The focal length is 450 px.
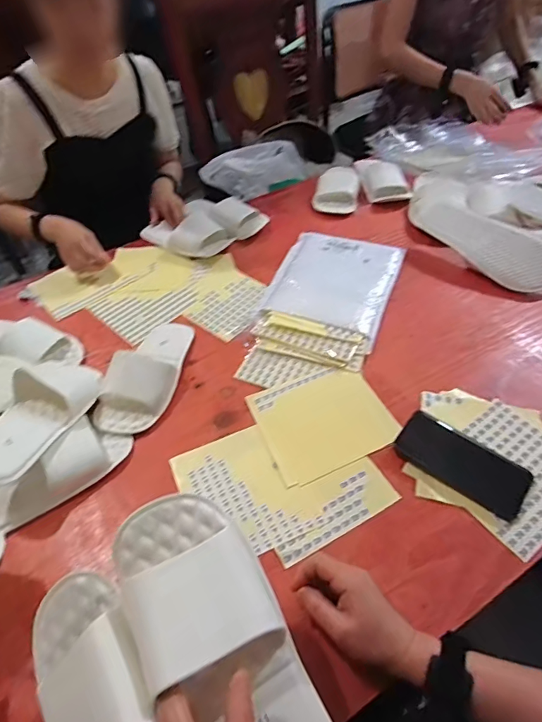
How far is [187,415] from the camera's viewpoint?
0.671m

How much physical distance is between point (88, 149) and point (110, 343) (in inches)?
21.77

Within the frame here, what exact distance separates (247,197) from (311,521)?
838 millimetres

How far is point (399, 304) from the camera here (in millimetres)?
801

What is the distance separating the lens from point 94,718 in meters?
0.320

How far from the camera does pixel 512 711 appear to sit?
0.383 meters

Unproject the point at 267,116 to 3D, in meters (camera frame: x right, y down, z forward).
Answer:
(-0.011, -0.699, 1.268)

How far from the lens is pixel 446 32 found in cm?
125.6

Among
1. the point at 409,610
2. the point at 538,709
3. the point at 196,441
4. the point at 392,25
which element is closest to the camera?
the point at 538,709

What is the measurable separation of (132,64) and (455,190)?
75.5 cm

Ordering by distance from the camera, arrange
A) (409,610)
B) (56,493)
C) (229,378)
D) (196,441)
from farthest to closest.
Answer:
(229,378), (196,441), (56,493), (409,610)

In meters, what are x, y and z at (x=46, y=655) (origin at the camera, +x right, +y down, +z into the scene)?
(-0.194, 0.253, 0.384)

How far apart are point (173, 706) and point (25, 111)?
98.0 cm

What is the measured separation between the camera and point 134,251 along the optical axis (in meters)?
0.968

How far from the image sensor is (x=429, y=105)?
132.3 cm

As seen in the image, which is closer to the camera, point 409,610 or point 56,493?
point 409,610

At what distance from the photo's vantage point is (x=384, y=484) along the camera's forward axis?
1.916 ft

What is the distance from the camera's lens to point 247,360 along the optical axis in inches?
28.91

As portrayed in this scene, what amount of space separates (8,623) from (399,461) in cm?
49.4

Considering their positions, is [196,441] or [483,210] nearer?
[196,441]

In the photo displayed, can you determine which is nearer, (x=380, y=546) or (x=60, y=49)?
(x=380, y=546)

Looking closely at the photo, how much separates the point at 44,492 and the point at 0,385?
0.205 metres

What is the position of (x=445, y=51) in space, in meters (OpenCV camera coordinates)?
(0.498, -0.887, 1.285)
